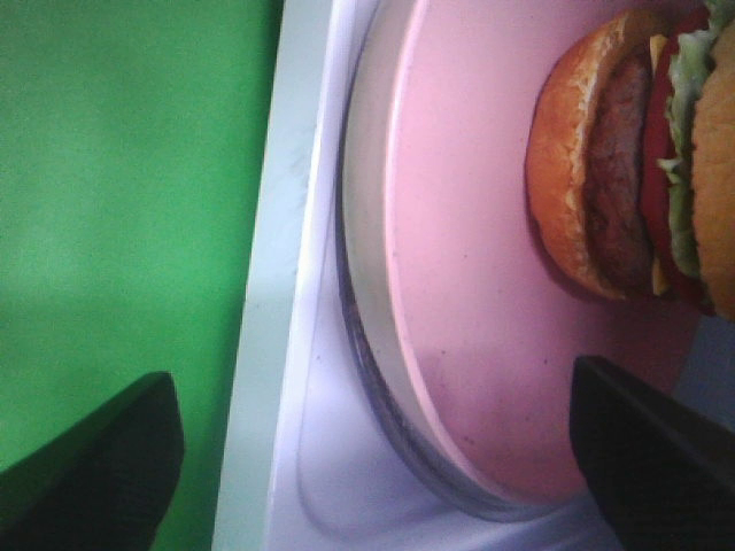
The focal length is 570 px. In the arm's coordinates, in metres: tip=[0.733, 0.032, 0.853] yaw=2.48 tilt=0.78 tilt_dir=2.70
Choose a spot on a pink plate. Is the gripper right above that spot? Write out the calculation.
Pink plate: pixel (478, 330)
Where the gripper would land: (176, 315)
Error right in the picture ≈ 0.077 m
Error up in the picture ≈ -0.008 m
Picture right, in the arm's axes = (cos(yaw), sin(yaw)) = (cos(2.48), sin(2.48)) = (-0.789, 0.614)
Picture up, in the arm's axes = (-sin(yaw), cos(yaw)) = (-0.614, -0.789)
Move = error right × picture right + error up × picture up = 0.077 × (-0.789, 0.614) + (-0.008) × (-0.614, -0.789) = (-0.056, 0.054) m
Goal = tip + move = (0.733, 0.032) + (-0.056, 0.054) = (0.677, 0.086) m
Distance to move = √((-0.056)² + 0.054²) = 0.078 m
Lined up (within 0.02 m)? 0.078 ≥ 0.02, so no
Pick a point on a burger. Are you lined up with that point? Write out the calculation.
Burger: pixel (632, 152)
Where the gripper would land: (176, 315)
Error right in the picture ≈ 0.100 m
Error up in the picture ≈ 0.051 m
Picture right, in the arm's axes = (cos(yaw), sin(yaw)) = (cos(2.48), sin(2.48)) = (-0.789, 0.614)
Picture up, in the arm's axes = (-sin(yaw), cos(yaw)) = (-0.614, -0.789)
Move = error right × picture right + error up × picture up = 0.100 × (-0.789, 0.614) + 0.051 × (-0.614, -0.789) = (-0.110, 0.021) m
Goal = tip + move = (0.733, 0.032) + (-0.110, 0.021) = (0.623, 0.053) m
Distance to move = √((-0.110)² + 0.021²) = 0.112 m
Lined up (within 0.02 m)? 0.112 ≥ 0.02, so no
